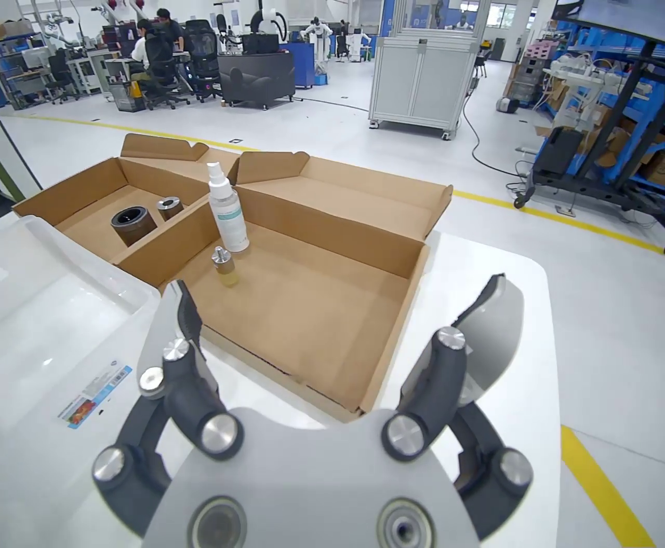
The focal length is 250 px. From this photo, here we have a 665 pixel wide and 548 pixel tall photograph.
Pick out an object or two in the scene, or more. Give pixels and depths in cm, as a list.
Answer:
- grey metal cabinet [414,87]: 251.1 cm

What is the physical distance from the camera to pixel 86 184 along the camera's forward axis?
48.8 cm

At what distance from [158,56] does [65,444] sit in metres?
5.084

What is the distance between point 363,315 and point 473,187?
2.079m

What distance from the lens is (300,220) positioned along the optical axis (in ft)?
1.301

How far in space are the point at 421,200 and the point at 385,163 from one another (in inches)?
74.30

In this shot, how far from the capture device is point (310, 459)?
53 millimetres

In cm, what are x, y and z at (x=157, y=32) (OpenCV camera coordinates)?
(-232.8, -336.3, 330.9)

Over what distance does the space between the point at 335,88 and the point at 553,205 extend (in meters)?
4.465

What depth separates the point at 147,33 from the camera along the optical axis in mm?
3252

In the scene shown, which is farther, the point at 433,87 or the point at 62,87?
the point at 62,87

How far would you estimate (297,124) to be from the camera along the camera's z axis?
10.022 ft

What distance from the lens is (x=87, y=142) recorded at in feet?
8.884

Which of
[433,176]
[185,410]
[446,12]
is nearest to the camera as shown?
[185,410]

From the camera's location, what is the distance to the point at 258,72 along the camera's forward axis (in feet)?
10.914

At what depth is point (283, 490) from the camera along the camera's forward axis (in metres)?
0.049

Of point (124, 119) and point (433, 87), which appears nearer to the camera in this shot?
point (433, 87)

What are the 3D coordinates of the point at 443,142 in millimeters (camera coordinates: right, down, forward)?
(1329, -1333, 2599)
